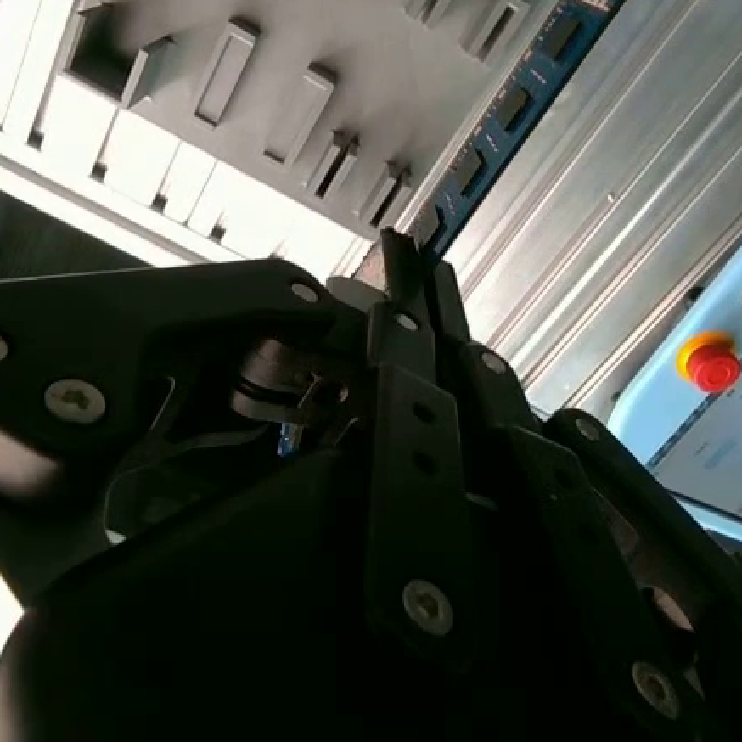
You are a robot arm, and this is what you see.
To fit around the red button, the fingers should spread 0.026 m.
